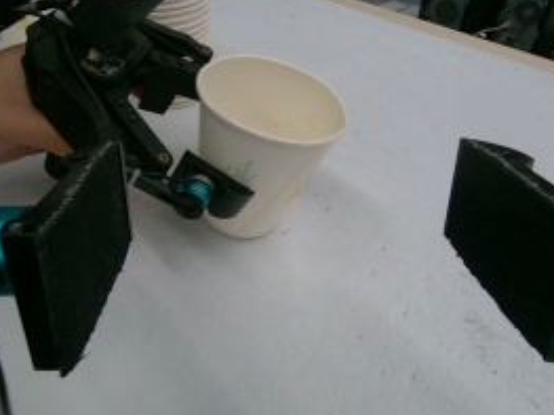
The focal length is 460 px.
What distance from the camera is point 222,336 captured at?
0.726 feet

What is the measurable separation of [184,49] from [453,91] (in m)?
0.240

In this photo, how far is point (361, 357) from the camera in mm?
215

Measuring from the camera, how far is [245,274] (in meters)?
0.248

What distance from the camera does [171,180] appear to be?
216 mm

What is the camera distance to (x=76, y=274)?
3.14 inches

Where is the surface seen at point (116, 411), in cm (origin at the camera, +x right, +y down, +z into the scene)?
(-6.9, 8.7, 19.4)

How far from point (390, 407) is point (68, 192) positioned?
0.560 feet

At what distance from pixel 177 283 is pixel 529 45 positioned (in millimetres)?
1732

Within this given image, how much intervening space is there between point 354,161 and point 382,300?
0.114m

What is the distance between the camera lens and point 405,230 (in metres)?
0.273

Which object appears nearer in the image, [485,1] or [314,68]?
[314,68]

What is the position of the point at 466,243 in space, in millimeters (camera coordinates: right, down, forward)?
(45, 8, 111)

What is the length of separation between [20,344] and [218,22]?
0.397m

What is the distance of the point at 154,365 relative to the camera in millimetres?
209

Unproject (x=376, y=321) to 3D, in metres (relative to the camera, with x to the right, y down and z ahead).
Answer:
(0.048, 0.056, 0.229)

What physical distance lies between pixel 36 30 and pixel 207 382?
18.3 cm

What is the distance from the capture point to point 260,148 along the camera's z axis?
210 mm

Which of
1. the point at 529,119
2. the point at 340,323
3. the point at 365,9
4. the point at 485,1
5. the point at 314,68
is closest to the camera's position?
the point at 340,323

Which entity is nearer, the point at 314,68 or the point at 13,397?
the point at 13,397

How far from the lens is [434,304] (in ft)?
0.777

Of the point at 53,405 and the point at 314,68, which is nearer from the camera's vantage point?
the point at 53,405

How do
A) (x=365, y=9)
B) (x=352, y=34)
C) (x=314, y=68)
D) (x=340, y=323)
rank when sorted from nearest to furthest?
(x=340, y=323)
(x=314, y=68)
(x=352, y=34)
(x=365, y=9)
